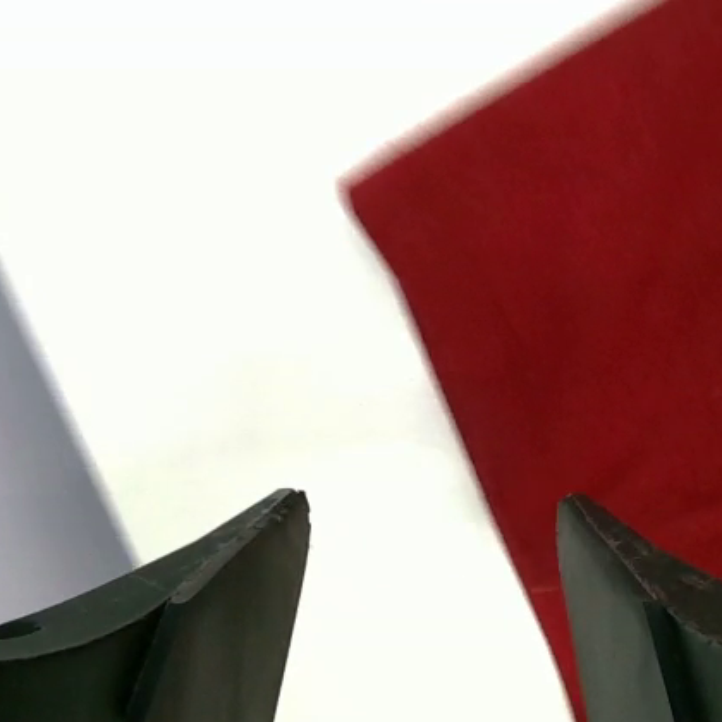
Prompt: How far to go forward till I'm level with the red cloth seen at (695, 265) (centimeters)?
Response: The red cloth seen at (695, 265) is 6.2 centimeters ahead.

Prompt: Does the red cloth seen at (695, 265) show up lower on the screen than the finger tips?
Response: No.

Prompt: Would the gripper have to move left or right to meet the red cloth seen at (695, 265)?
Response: Right, no doubt.

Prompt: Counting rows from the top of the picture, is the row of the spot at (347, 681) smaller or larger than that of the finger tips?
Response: The row number is larger for the spot at (347, 681).

